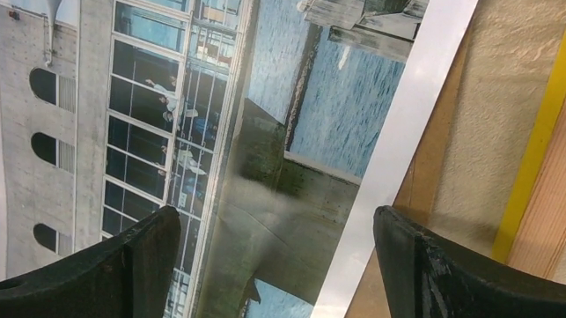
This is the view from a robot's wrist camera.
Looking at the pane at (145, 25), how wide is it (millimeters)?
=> It's about 12 millimetres across.
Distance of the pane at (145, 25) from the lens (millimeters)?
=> 160 millimetres, roughly.
